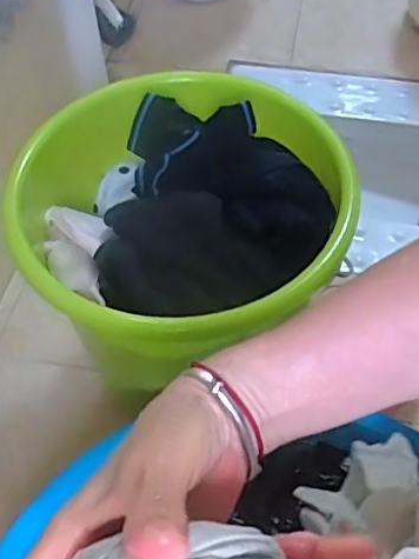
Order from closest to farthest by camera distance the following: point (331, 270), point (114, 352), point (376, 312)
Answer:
point (376, 312) → point (331, 270) → point (114, 352)

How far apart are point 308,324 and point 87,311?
0.262 m

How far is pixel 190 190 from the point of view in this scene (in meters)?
0.630

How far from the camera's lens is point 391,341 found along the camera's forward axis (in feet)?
0.990

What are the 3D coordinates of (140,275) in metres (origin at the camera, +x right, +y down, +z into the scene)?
(-0.061, -0.003, 0.585)

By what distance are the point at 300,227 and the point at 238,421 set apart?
1.132 ft

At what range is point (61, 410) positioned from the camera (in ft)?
2.659

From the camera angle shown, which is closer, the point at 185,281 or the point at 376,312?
the point at 376,312

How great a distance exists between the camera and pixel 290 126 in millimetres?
655

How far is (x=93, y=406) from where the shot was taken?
2.625 feet

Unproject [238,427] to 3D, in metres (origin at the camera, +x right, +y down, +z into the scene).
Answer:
(0.013, 0.067, 0.294)

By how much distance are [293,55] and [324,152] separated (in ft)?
2.003

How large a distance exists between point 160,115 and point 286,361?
1.371ft

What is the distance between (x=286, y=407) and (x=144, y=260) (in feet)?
1.021

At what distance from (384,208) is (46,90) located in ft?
1.964

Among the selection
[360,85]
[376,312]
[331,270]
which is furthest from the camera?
[360,85]

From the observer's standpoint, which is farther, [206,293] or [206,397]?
[206,293]

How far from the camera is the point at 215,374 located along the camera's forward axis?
0.297 m

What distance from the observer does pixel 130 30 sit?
3.597 feet

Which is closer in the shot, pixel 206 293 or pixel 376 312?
pixel 376 312

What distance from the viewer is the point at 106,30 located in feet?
3.499

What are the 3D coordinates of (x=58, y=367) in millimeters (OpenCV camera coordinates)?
(-192, 112, 842)

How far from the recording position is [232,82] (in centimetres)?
68.1
